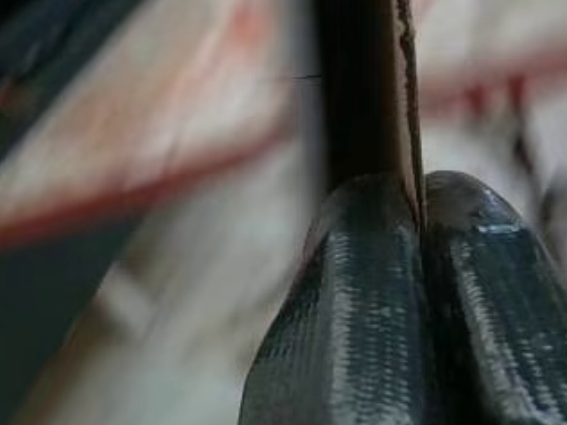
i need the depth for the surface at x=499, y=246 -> Roughly 7.0 cm
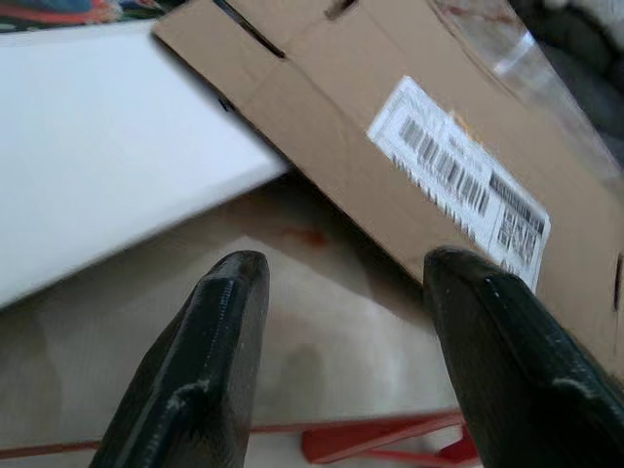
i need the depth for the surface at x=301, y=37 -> Roughly 15.5 cm
